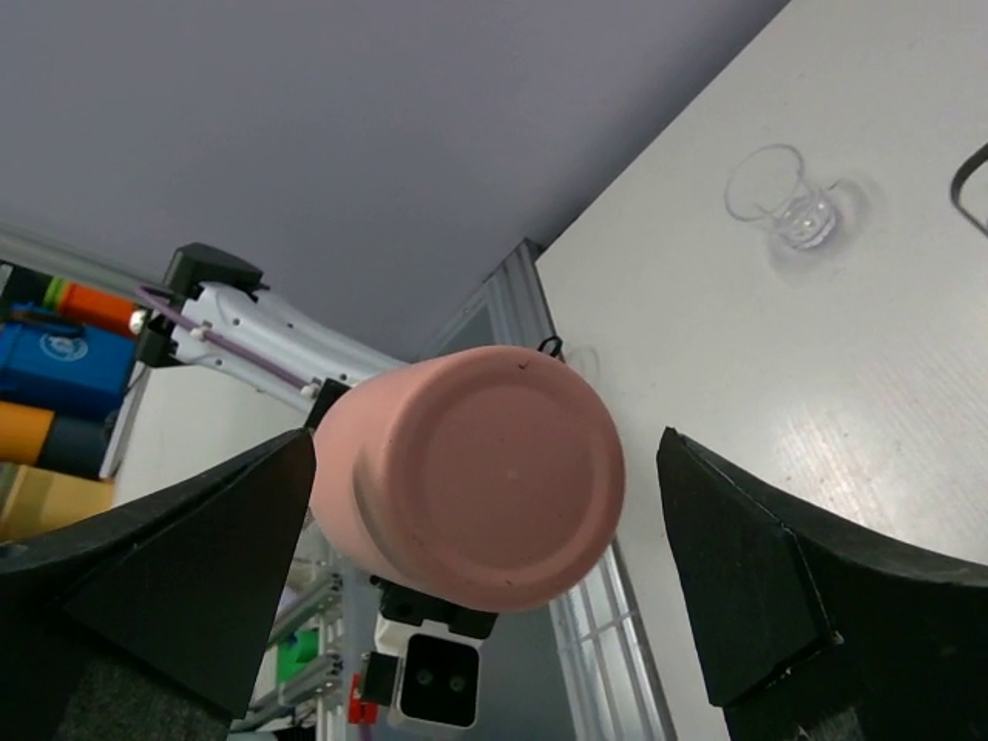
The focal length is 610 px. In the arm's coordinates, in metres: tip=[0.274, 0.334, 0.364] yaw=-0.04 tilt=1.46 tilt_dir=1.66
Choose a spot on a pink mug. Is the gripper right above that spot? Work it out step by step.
Pink mug: pixel (468, 485)
Spot straight below the gripper: (484, 442)
Error right in the picture ≈ 0.003 m
Error up in the picture ≈ -0.013 m
Picture right, in the arm's axes = (cos(yaw), sin(yaw)) = (cos(-0.04), sin(-0.04)) = (0.999, -0.040)
Picture up, in the arm's axes = (-sin(yaw), cos(yaw)) = (0.040, 0.999)
Move = error right × picture right + error up × picture up = 0.003 × (0.999, -0.040) + (-0.013) × (0.040, 0.999) = (0.002, -0.013) m
Target = tip + move = (0.274, 0.334) + (0.002, -0.013) = (0.276, 0.321) m
Length of the move = √(0.002² + (-0.013)²) = 0.013 m
Lined up (within 0.02 m)? 0.013 < 0.02, so yes
